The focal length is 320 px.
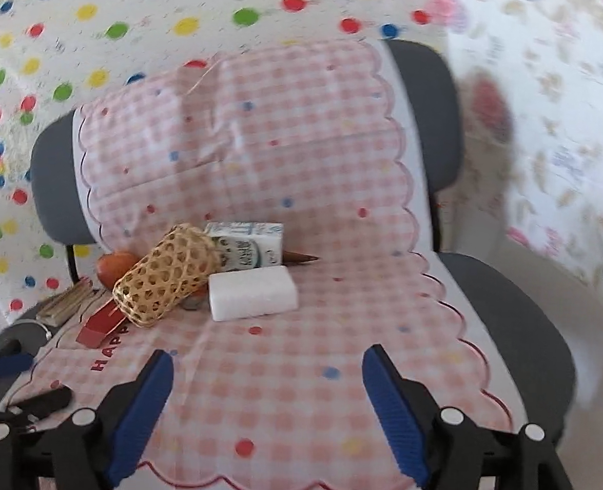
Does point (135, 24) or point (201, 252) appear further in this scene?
point (135, 24)

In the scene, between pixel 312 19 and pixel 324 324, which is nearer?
pixel 324 324

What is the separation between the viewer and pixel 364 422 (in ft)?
0.727

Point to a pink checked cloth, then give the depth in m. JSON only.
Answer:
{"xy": [308, 339], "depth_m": 0.322}

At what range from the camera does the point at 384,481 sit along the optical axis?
0.581 ft

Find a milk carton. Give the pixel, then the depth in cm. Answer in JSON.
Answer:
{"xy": [249, 247], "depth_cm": 42.2}

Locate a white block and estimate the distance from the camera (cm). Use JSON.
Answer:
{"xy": [252, 292], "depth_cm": 35.7}

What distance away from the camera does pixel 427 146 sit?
446mm

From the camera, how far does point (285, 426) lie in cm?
22.3

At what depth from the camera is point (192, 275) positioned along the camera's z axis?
1.239 ft

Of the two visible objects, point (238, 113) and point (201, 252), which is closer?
point (201, 252)

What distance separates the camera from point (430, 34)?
0.592 m

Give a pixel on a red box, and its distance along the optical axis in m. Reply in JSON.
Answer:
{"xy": [102, 321], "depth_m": 0.368}

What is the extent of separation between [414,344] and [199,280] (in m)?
0.271

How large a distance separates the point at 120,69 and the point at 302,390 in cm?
67.5

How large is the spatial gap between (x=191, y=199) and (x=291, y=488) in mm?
413

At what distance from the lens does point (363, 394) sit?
24.8 centimetres

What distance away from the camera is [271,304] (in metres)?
0.362

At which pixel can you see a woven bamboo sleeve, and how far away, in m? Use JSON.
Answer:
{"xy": [164, 280], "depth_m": 0.348}

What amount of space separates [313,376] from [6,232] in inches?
34.38

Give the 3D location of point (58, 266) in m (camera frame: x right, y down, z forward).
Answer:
(-0.637, 0.042, 0.654)

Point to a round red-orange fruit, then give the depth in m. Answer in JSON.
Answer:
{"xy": [113, 264], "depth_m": 0.474}

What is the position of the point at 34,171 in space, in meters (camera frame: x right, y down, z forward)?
(-0.545, -0.173, 0.471)
